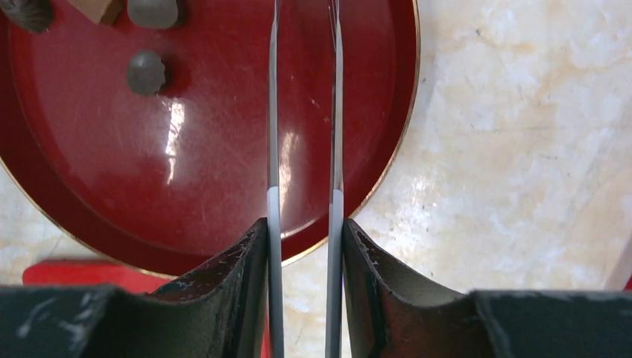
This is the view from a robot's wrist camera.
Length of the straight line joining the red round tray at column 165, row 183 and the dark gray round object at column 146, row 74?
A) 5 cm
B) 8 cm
B
